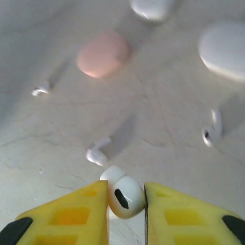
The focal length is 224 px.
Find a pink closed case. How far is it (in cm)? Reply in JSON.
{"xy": [103, 54], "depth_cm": 23.9}
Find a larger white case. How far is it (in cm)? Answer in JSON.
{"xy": [237, 49], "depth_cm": 17.4}
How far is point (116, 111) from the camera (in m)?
0.24
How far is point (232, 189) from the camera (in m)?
0.18
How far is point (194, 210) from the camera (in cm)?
6.9
